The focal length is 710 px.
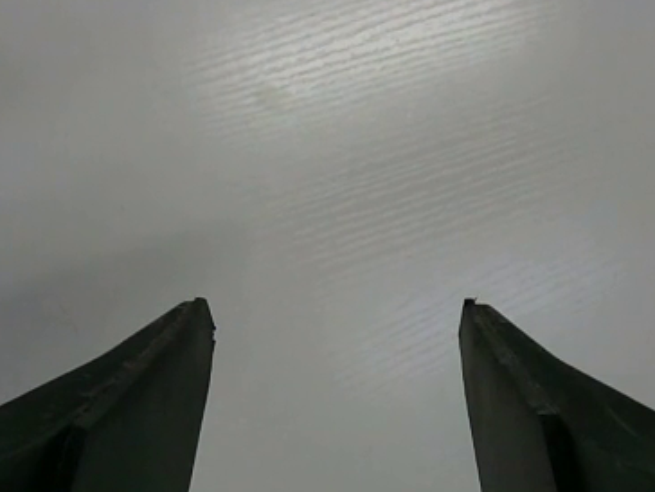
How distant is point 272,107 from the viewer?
0.277m

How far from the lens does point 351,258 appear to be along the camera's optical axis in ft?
0.978

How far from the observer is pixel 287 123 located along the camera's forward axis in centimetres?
27.9

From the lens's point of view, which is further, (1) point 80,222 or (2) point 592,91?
(2) point 592,91

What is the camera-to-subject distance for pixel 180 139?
270mm

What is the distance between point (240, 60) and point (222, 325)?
0.344ft

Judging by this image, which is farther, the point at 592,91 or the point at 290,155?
the point at 592,91

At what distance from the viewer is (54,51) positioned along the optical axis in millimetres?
252

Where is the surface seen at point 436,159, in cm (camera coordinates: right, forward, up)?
(4.7, 30.0, 3.7)

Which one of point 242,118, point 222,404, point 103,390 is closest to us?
point 103,390

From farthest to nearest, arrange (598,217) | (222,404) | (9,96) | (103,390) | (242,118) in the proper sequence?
(598,217), (222,404), (242,118), (9,96), (103,390)

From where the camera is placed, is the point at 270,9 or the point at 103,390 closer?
the point at 103,390

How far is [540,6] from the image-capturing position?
0.983ft

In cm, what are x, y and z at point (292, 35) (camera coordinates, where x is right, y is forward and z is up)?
(-1.3, 27.3, 8.2)

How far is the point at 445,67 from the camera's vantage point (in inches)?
11.53

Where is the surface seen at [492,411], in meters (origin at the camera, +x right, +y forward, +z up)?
(0.026, 0.111, -0.026)

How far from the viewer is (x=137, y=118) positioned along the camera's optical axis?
0.866 feet

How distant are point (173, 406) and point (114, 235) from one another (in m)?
0.161

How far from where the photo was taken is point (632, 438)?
0.074 m

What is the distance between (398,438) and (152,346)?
0.226 metres

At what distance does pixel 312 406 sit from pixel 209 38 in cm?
15.7

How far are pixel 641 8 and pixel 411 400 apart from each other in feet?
0.685
